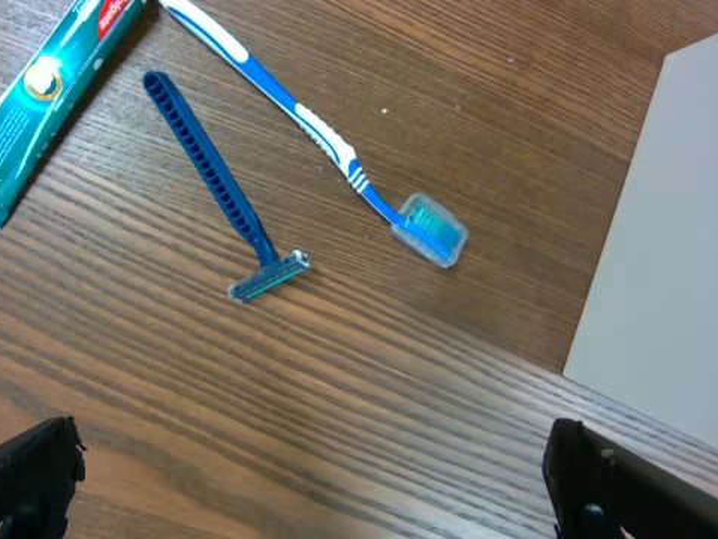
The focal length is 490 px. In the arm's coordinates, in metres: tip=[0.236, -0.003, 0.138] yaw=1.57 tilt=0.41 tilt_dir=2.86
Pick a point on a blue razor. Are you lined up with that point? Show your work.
Blue razor: pixel (278, 270)
Going straight down, the gripper lands at: (278, 317)
Error right in the image: about 0.000 m
Error up in the image: about 0.025 m
Image right, in the arm's axes = (cos(yaw), sin(yaw)) = (cos(1.57), sin(1.57)) = (0.001, 1.000)
Image up, in the arm's axes = (-sin(yaw), cos(yaw)) = (-1.000, 0.001)
Move = error right * image right + error up * image up = 0.000 * (0.001, 1.000) + 0.025 * (-1.000, 0.001) = (-0.025, 0.000) m
Goal = tip + move = (0.236, -0.003) + (-0.025, 0.000) = (0.211, -0.003) m
Distance to move = sqrt((-0.025)^2 + 0.000^2) = 0.025 m
Lined up (within 0.02 m)? 0.025 >= 0.02, so no
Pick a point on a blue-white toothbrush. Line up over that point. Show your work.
Blue-white toothbrush: pixel (425, 225)
Going straight down, the gripper lands at: (278, 317)
Error right in the image: about 0.072 m
Error up in the image: about 0.047 m
Image right, in the arm's axes = (cos(yaw), sin(yaw)) = (cos(1.57), sin(1.57)) = (0.001, 1.000)
Image up, in the arm's axes = (-sin(yaw), cos(yaw)) = (-1.000, 0.001)
Move = error right * image right + error up * image up = 0.072 * (0.001, 1.000) + 0.047 * (-1.000, 0.001) = (-0.047, 0.072) m
Goal = tip + move = (0.236, -0.003) + (-0.047, 0.072) = (0.189, 0.069) m
Distance to move = sqrt((-0.047)^2 + 0.072^2) = 0.086 m
Lined up before moving (within 0.02 m)? 0.086 >= 0.02, so no
